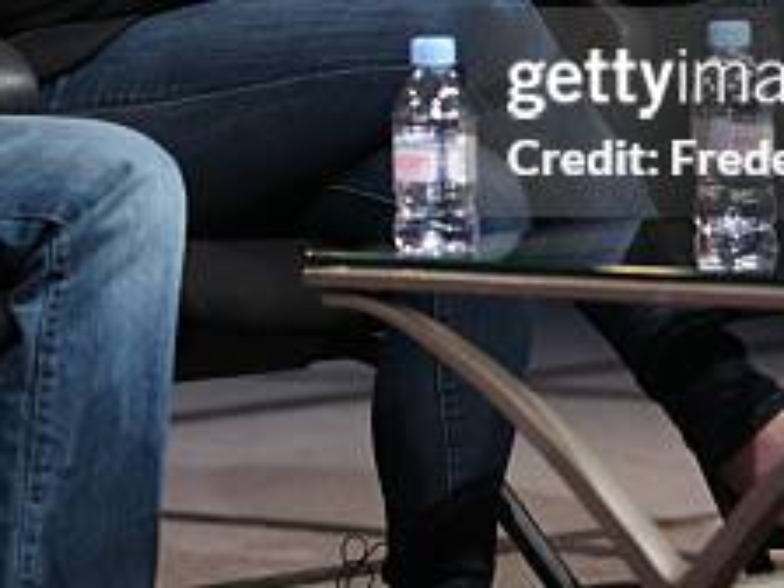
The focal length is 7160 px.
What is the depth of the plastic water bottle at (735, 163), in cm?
573.4
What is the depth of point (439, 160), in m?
5.84
